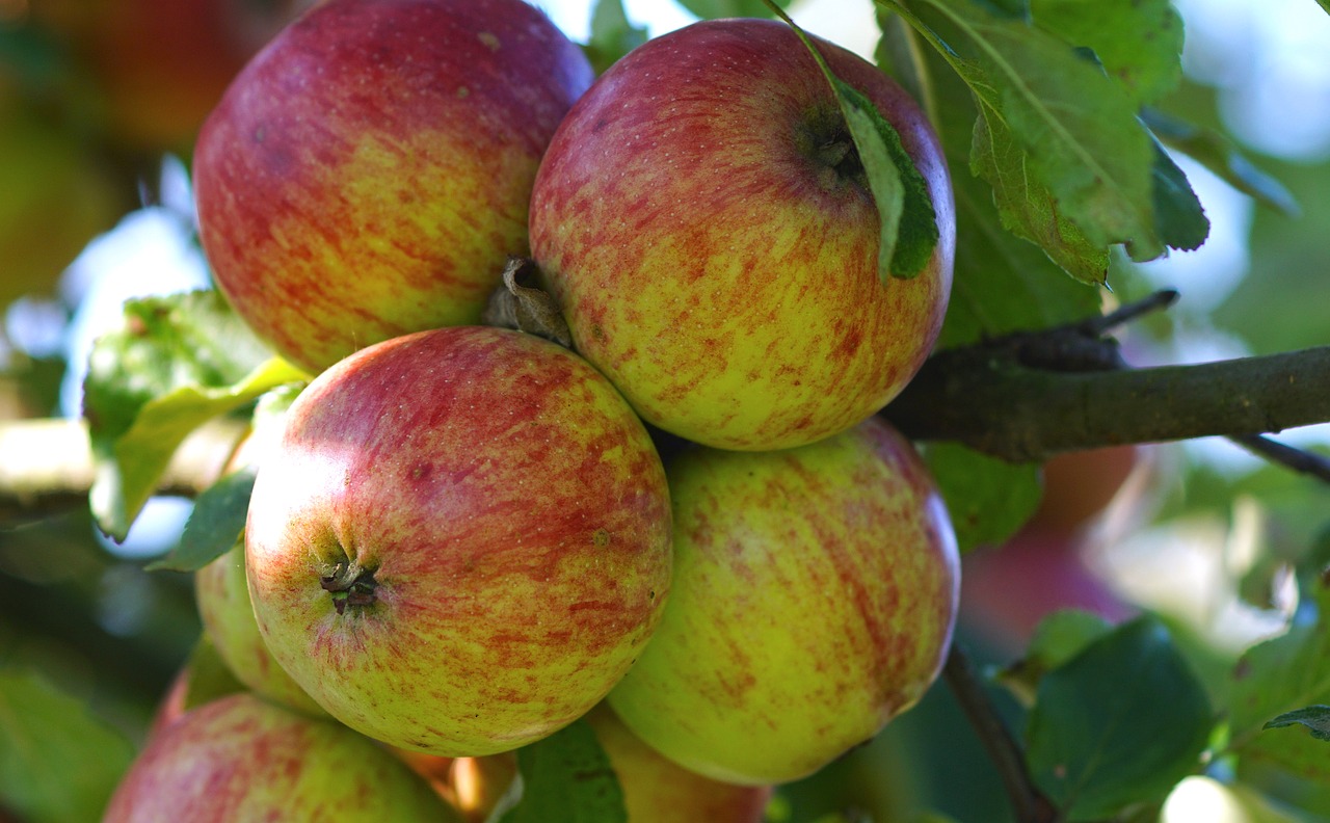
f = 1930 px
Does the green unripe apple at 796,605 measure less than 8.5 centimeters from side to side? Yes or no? yes
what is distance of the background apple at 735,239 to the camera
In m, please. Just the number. 0.302
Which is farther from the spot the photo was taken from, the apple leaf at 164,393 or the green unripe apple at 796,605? apple leaf
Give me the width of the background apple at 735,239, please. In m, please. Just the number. 0.069
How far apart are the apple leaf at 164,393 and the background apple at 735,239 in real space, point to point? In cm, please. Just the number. 15.3
